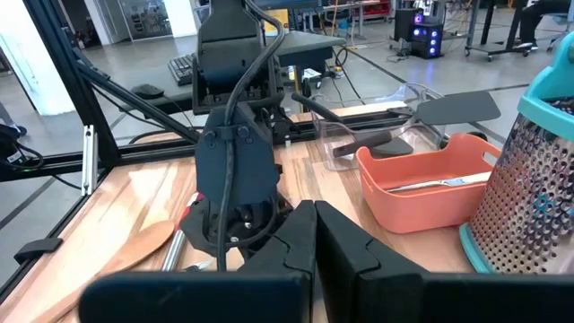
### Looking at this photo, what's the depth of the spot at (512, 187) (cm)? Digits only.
29.3

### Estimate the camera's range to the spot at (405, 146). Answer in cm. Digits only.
59.9

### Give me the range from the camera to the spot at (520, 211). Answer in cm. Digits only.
28.3

